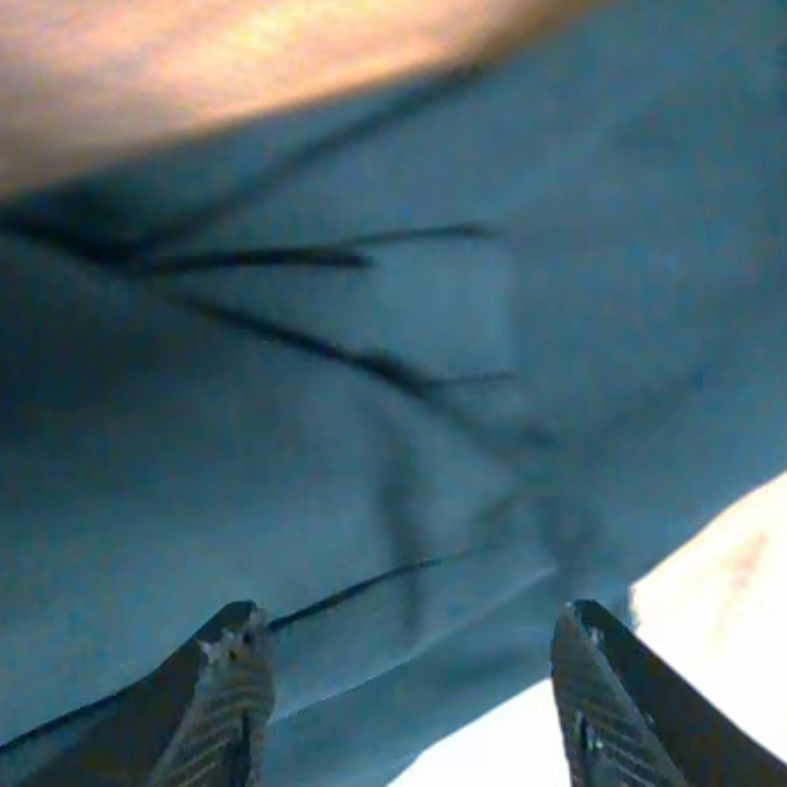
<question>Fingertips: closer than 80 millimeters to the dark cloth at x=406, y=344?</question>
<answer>No</answer>
